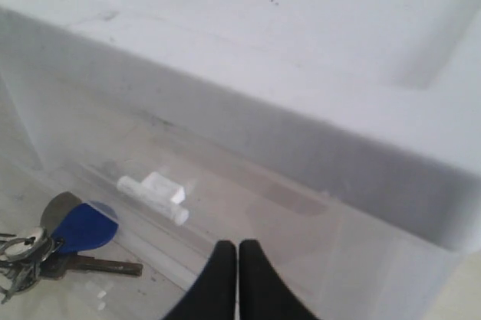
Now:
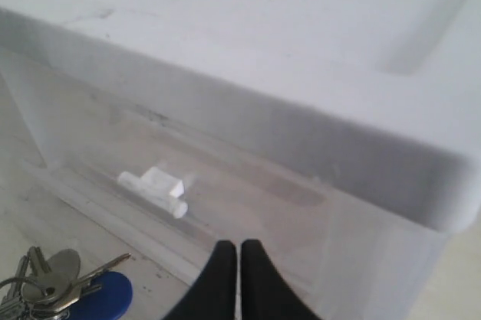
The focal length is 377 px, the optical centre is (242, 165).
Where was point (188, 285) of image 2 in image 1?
[185, 291]
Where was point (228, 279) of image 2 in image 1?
on the gripper
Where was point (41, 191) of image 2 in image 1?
[37, 191]
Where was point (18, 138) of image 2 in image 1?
[14, 138]
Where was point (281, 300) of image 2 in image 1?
on the gripper
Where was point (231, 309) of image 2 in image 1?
on the gripper
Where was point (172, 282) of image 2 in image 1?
[168, 288]
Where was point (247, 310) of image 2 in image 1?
on the gripper
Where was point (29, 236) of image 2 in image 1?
[23, 237]
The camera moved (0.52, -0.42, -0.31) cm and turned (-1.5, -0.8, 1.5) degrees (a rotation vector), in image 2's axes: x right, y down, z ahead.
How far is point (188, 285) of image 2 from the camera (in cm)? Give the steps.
Match in image 1: (185, 291)
Lens distortion: small
With the camera's turn undone = (185, 291) rotated by (1.5, 0.8, -1.5) degrees = (194, 281)
Shift in x = 194 - 188 = 6 px, too small to triangulate
Depth: about 30.9 cm
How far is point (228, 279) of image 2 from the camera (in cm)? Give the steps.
Match in image 1: it moves with the camera, so can't triangulate
Depth: about 9.1 cm
